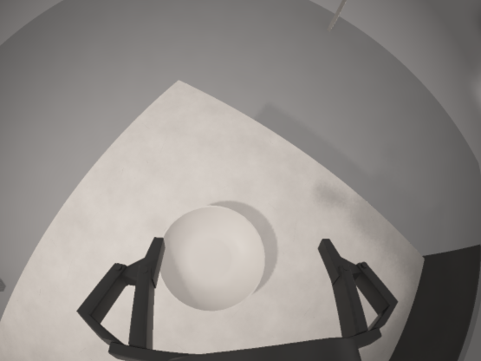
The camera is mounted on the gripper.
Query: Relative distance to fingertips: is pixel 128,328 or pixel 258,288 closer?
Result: pixel 258,288
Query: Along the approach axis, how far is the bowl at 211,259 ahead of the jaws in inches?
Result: 6.0
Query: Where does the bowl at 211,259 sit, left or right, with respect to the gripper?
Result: left
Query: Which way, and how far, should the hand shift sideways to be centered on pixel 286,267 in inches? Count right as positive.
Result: 4.8
